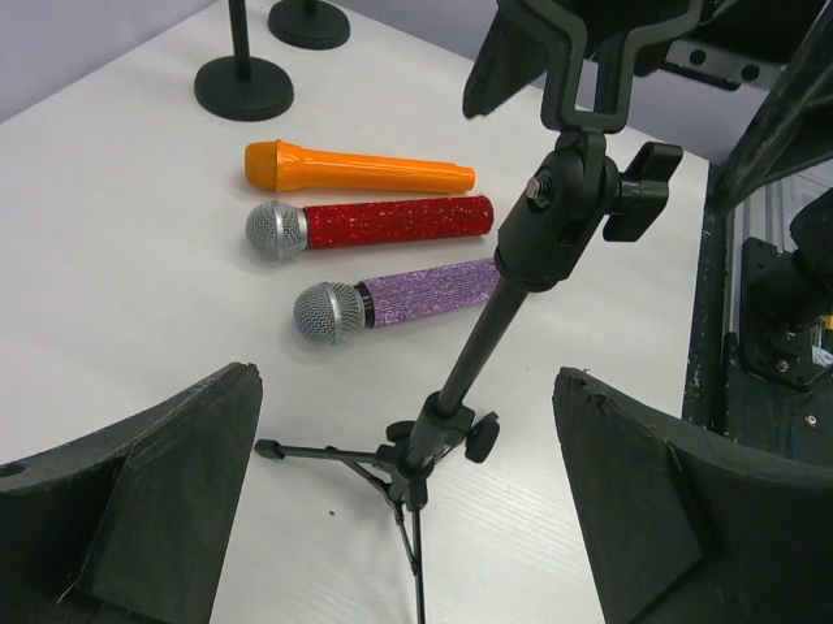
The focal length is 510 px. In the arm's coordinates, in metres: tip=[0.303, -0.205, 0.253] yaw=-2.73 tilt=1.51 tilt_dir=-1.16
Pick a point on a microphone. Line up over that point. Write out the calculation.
Microphone: at (281, 228)
Spot straight below the gripper: (358, 552)
Offset right in the image ≈ -0.082 m
Offset up in the image ≈ 0.238 m
Image right, in the arm's axes = (cos(yaw), sin(yaw)) = (cos(-2.73), sin(-2.73)) = (-0.916, -0.400)
Image up, in the arm's axes = (-sin(yaw), cos(yaw)) = (0.400, -0.916)
Move = offset right × image right + offset up × image up = -0.082 × (-0.916, -0.400) + 0.238 × (0.400, -0.916) = (0.170, -0.185) m
Target = tip + move = (0.303, -0.205) + (0.170, -0.185) = (0.473, -0.390) m
Length of the move = √(0.170² + (-0.185)²) = 0.251 m
Lined up before the move (within 0.02 m)? 0.251 ≥ 0.02, so no
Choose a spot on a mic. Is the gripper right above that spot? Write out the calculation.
Mic: at (279, 165)
Spot straight below the gripper: (358, 552)
Offset right in the image ≈ -0.097 m
Offset up in the image ≈ 0.318 m
Image right, in the arm's axes = (cos(yaw), sin(yaw)) = (cos(-2.73), sin(-2.73)) = (-0.916, -0.400)
Image up, in the arm's axes = (-sin(yaw), cos(yaw)) = (0.400, -0.916)
Move = offset right × image right + offset up × image up = -0.097 × (-0.916, -0.400) + 0.318 × (0.400, -0.916) = (0.216, -0.252) m
Target = tip + move = (0.303, -0.205) + (0.216, -0.252) = (0.519, -0.457) m
Length of the move = √(0.216² + (-0.252)²) = 0.332 m
Lined up (within 0.02 m)? 0.332 ≥ 0.02, so no
